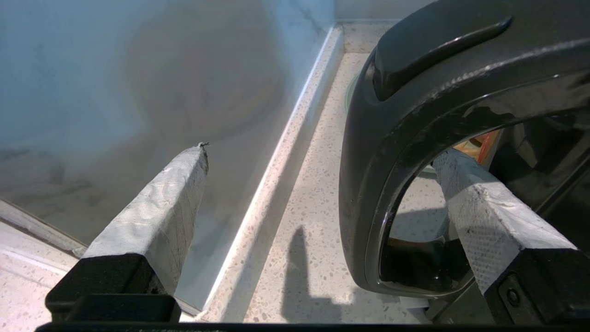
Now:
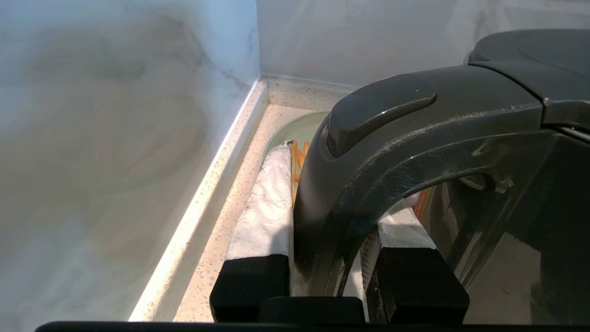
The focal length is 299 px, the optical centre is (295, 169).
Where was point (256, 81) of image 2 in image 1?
[331, 28]
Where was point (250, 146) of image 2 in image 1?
[329, 95]
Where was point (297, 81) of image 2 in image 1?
[375, 22]
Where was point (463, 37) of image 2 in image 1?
out of view
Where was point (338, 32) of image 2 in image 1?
out of view
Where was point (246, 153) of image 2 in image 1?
[326, 101]
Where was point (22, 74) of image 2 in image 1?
out of view
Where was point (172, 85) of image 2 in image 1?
[256, 18]
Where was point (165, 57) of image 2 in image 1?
out of view
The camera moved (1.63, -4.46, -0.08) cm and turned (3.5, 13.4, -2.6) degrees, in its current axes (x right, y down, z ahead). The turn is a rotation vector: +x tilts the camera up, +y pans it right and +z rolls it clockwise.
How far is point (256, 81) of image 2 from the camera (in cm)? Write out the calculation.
Match in image 1: (331, 28)
Lens distortion: small
Corrected for the turn = (331, 28) rotated by (-3.5, -13.4, 2.6) degrees = (267, 50)
Parallax in y = 50 − 81 = -31 px
Pixels from centre = 50 − 169 = -119 px
Depth = (focal length × move down − pixels from centre × move ahead) ÷ parallax = (299 × (-4.46) − (-119) × (-0.08)) ÷ (-31) = (-1333.54 − 9.52) ÷ (-31) = -1343.06 ÷ (-31) = 43.3 cm
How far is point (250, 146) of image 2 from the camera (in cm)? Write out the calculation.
Match in image 1: (329, 95)
Lens distortion: small
Corrected for the turn = (329, 95) rotated by (-3.5, -13.4, 2.6) degrees = (262, 114)
Parallax in y = 114 − 146 = -32 px
Pixels from centre = 114 − 169 = -55 px
Depth = (focal length × move down − pixels from centre × move ahead) ÷ parallax = (299 × (-4.46) − (-55) × (-0.08)) ÷ (-32) = (-1333.54 − 4.4) ÷ (-32) = -1337.94 ÷ (-32) = 41.8 cm
